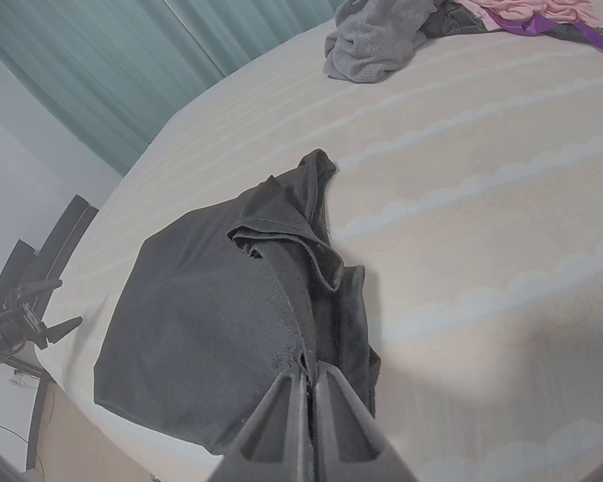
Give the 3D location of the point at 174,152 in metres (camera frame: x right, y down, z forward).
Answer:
(-0.359, -0.249, 0.620)

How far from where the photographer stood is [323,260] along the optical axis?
13.7cm

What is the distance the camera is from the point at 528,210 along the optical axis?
0.371 feet

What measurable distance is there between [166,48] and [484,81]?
1823 millimetres

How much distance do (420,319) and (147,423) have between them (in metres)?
0.20

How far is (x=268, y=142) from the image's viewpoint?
324 millimetres

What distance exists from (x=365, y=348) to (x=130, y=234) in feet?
1.63

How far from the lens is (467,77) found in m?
0.20

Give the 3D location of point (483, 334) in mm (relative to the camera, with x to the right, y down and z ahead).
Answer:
(88, 45, 97)

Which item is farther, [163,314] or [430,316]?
[163,314]

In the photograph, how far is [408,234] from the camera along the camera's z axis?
5.87 inches

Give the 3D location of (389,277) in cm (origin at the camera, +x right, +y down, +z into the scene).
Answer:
(5.3, 2.2, 14.0)

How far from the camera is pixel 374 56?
0.26 meters

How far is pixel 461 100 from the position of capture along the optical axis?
7.46 inches

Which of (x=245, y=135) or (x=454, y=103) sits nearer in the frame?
(x=454, y=103)

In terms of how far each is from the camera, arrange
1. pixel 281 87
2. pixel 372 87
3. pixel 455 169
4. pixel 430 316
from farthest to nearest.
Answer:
pixel 281 87, pixel 372 87, pixel 455 169, pixel 430 316

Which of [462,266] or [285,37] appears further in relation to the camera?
[285,37]

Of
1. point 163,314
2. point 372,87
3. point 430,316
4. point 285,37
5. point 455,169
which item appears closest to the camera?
point 430,316

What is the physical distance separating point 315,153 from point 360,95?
143 millimetres

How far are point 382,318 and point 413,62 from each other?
0.34 metres

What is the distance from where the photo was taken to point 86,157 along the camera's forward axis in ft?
5.96

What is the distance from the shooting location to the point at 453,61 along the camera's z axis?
233 millimetres

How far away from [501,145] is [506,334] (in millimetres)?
138
